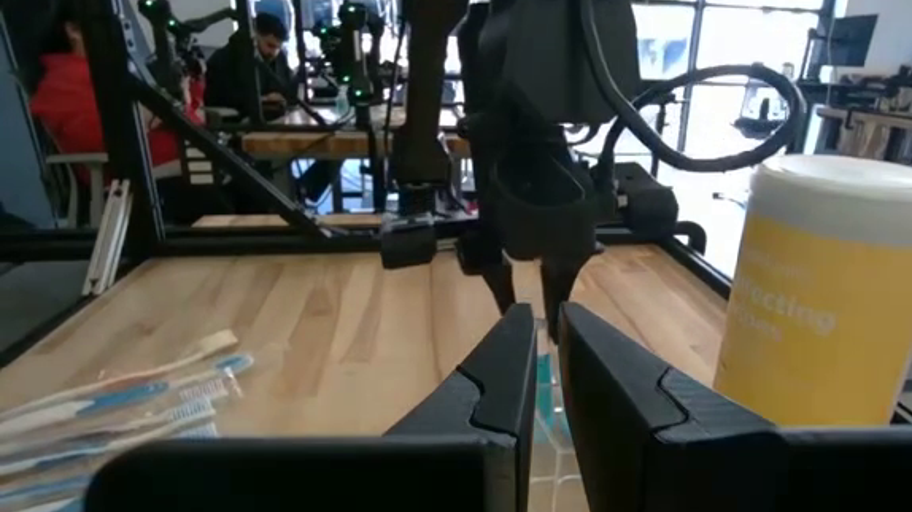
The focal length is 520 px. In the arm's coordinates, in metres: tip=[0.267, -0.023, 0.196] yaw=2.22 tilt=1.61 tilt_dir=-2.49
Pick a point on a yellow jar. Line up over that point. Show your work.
Yellow jar: at (834, 285)
Where the gripper would land: below the picture
Error right in the picture ≈ 0.164 m
Error up in the picture ≈ 0.153 m
Picture right, in the arm's axes = (cos(yaw), sin(yaw)) = (cos(2.22), sin(2.22)) = (-0.605, 0.797)
Picture up, in the arm's axes = (-sin(yaw), cos(yaw)) = (-0.797, -0.605)
Move = error right × picture right + error up × picture up = 0.164 × (-0.605, 0.797) + 0.153 × (-0.797, -0.605) = (-0.221, 0.038) m
New position = tip + move = (0.267, -0.023) + (-0.221, 0.038) = (0.046, 0.015) m
Length of the move = √((-0.221)² + 0.038²) = 0.224 m
Lined up to begin with (within 0.02 m)? 0.224 ≥ 0.02, so no
